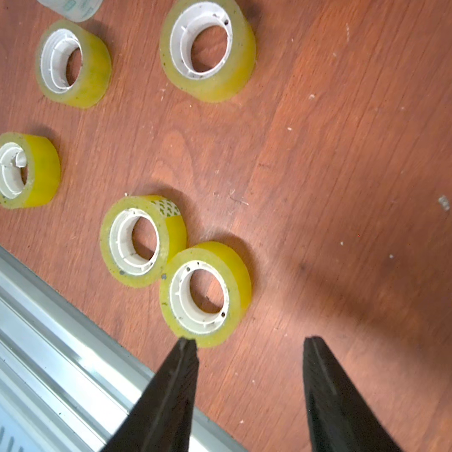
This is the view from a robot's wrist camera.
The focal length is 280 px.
fingertips → the metal rail located at (4, 296) = 23 cm.
